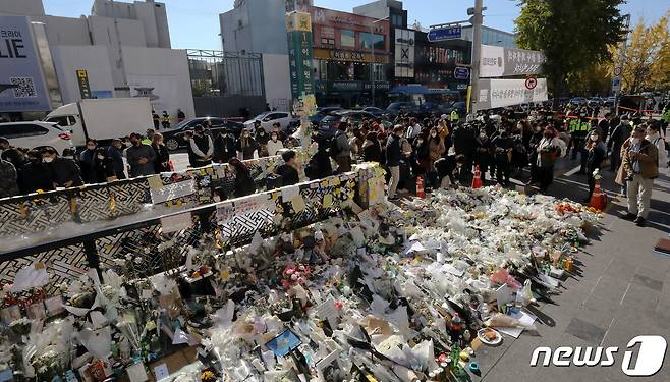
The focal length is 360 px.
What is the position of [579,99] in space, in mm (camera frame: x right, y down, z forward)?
(29409, -11005, 43781)

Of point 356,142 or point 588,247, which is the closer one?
point 588,247

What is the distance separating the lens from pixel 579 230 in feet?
21.0

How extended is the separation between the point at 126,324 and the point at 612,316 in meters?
5.30

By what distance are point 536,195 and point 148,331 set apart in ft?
26.6

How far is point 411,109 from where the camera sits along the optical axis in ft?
98.1

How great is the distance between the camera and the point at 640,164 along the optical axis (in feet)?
21.4

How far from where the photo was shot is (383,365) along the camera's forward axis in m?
3.37

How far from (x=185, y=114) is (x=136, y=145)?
20.6 metres

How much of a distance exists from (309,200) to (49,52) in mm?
24216

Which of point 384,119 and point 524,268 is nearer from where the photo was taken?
point 524,268

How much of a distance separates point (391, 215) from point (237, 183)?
9.27 ft

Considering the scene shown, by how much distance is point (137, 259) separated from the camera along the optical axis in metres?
4.12

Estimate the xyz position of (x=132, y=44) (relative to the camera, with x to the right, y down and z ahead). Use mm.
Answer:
(-16450, -11934, 29672)

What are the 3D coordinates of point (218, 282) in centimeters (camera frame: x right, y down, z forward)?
(-139, 109, 434)

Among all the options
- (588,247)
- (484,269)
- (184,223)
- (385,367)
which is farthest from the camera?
(588,247)

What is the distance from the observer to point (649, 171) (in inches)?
255

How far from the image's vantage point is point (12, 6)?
26.4 metres

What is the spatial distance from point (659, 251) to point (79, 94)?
2802 centimetres

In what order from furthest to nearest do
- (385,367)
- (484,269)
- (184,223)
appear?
(484,269)
(184,223)
(385,367)

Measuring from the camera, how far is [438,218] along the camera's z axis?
6637 mm

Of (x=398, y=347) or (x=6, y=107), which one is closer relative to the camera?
(x=398, y=347)

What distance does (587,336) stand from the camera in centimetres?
391
